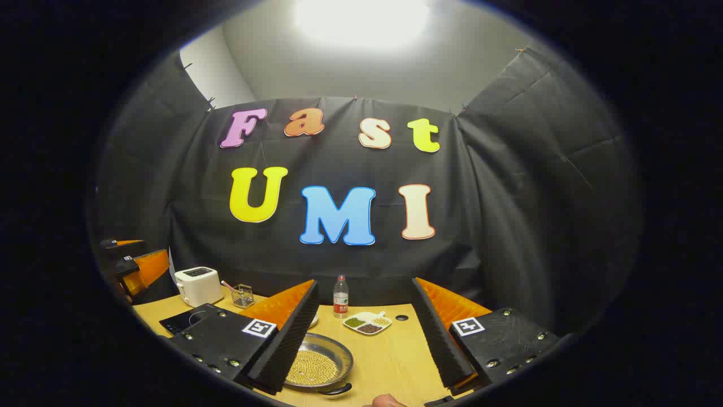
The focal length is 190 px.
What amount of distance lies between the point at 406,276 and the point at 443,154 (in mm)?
741

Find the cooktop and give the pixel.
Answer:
(186, 319)

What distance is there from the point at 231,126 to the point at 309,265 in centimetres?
109.9

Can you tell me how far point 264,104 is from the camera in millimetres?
885

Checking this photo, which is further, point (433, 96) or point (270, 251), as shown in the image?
point (433, 96)

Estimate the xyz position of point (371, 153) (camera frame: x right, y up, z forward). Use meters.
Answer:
(0.043, 0.316, 0.883)

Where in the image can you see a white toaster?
[197, 285]

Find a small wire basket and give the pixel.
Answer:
[243,295]

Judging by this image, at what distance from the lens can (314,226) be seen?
0.79 meters

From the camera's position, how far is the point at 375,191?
84.4 cm

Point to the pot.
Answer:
[319,362]

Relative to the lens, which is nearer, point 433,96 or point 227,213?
point 227,213

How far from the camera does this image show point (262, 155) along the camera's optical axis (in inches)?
32.37

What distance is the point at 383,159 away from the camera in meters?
0.88

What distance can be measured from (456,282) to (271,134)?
1.30m

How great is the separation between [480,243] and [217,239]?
4.242 feet

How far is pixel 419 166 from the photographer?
87.9cm

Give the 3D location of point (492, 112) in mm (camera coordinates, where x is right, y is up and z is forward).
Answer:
(650, 544, 600)

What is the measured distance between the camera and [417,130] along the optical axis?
92.2 cm

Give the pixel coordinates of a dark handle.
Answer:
[336, 390]

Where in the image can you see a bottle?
[340, 297]

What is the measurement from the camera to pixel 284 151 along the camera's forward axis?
0.84m

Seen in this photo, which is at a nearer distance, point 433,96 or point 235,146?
point 235,146
